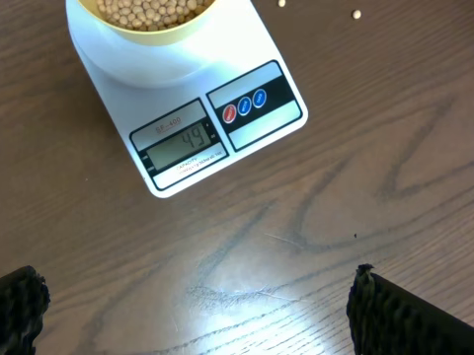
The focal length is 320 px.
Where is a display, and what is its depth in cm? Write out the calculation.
Position in the image: (191, 141)
Edges: (151, 160), (206, 133)
Span in the image = sqrt((206 - 151)^2 + (160 - 133)^2) = 61 px
Real span: about 5.1 cm
Distance from the camera = focal length * real span / span in the image = 320 * 5.1 / 61 = 26.8 cm
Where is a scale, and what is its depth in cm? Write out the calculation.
Position in the image: (221, 106)
Edges: (105, 105), (262, 24)
Span in the image = sqrt((262 - 105)^2 + (105 - 24)^2) = 177 px
Real span: about 15.0 cm
Distance from the camera = focal length * real span / span in the image = 320 * 15.0 / 177 = 27.1 cm
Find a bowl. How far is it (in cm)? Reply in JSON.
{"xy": [164, 37], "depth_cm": 22.5}
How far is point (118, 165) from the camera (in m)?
0.286
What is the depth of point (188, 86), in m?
0.268
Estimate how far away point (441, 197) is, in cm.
28.6
